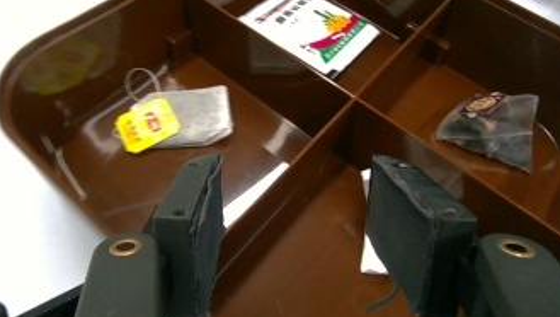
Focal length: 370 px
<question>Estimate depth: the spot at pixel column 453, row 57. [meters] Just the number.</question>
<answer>0.270</answer>
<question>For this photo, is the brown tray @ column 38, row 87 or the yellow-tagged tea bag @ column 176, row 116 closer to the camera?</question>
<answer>brown tray</answer>
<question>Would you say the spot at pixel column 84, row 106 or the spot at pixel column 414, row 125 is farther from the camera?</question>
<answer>spot at pixel column 414, row 125</answer>
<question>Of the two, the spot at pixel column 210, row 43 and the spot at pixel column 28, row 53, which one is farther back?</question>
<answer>spot at pixel column 210, row 43</answer>
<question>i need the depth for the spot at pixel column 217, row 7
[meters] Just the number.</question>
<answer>0.210</answer>
